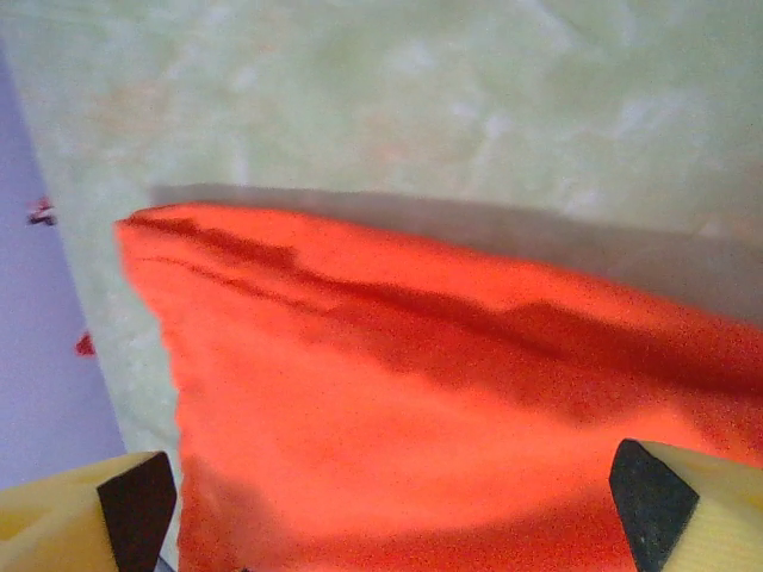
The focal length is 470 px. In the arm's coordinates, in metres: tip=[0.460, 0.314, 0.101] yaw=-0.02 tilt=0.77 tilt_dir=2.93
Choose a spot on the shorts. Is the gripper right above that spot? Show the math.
Shorts: at (477, 405)
Where the gripper would land: (540, 359)
Error right in the picture ≈ -0.017 m
Error up in the picture ≈ -0.018 m
Picture right, in the arm's axes = (cos(yaw), sin(yaw)) = (cos(-0.02), sin(-0.02)) = (1.000, -0.020)
Picture up, in the arm's axes = (-sin(yaw), cos(yaw)) = (0.020, 1.000)
Move = error right × picture right + error up × picture up = -0.017 × (1.000, -0.020) + (-0.018) × (0.020, 1.000) = (-0.017, -0.018) m
Target = tip + move = (0.460, 0.314) + (-0.017, -0.018) = (0.443, 0.296) m
Distance to move = √((-0.017)² + (-0.018)²) = 0.025 m
Lined up (within 0.02 m)? 0.025 ≥ 0.02, so no
